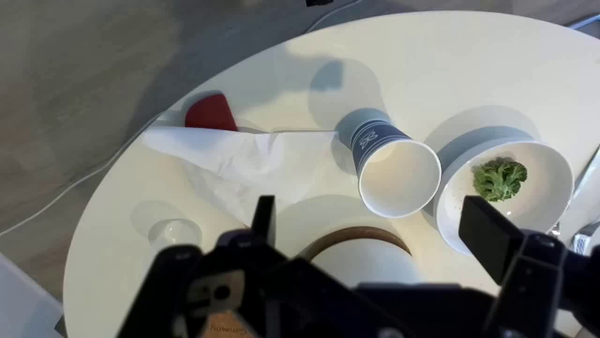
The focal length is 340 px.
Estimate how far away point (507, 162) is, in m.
0.456
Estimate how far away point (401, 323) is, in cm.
7.7
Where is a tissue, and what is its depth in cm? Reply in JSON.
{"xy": [255, 162], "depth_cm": 45.5}
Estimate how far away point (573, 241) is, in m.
0.554
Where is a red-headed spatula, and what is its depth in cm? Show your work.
Pixel: (211, 113)
Opposite edges: (187, 108), (231, 111)
Apparent size = sqrt((231 - 187)^2 + (111 - 108)^2) = 44 px
True size: about 5.0 cm
Depth = focal length * true size / apparent size = 340 * 5.0 / 44 = 38.6 cm
